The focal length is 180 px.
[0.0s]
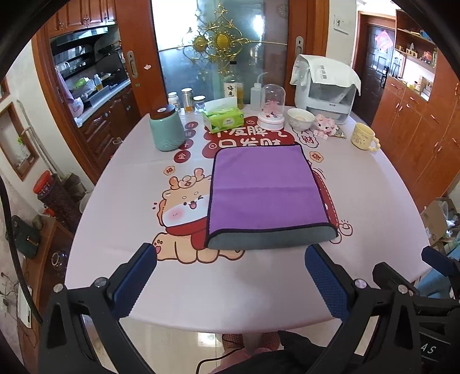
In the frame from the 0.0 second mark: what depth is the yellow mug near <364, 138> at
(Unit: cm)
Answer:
51.9
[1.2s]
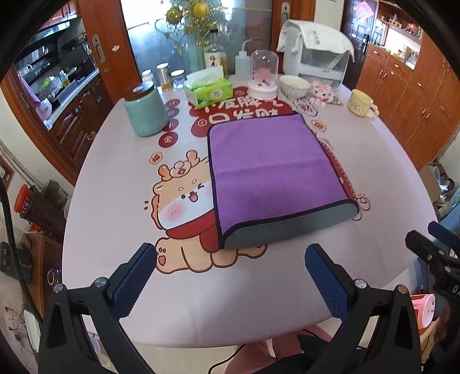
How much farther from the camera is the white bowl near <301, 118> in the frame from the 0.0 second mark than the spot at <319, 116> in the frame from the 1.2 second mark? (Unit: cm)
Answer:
12.7
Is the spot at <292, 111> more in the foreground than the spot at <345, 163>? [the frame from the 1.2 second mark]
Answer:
nope
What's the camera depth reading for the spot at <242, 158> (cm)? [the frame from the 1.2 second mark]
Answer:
38.8
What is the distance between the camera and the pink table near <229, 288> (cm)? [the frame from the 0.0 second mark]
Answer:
30.5
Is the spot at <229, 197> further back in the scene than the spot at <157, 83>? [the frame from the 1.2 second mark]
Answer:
nope
